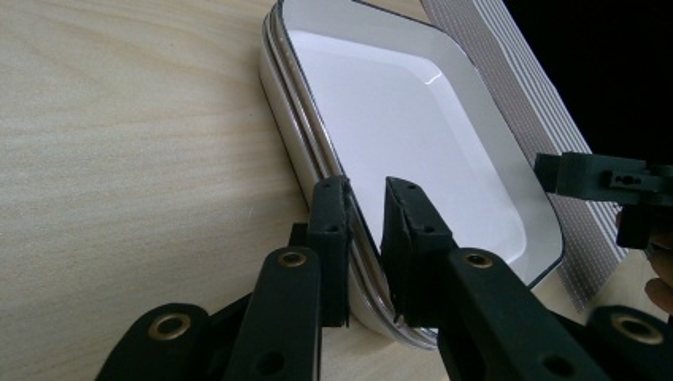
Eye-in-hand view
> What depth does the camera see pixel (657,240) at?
20.7cm
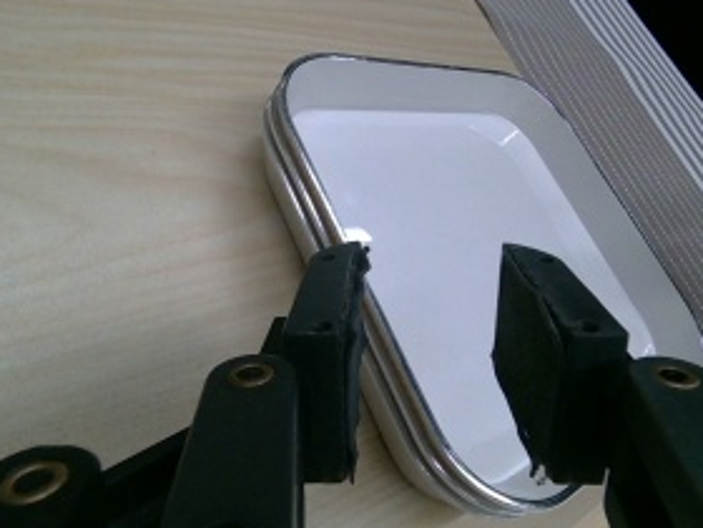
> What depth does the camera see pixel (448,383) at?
17.4cm
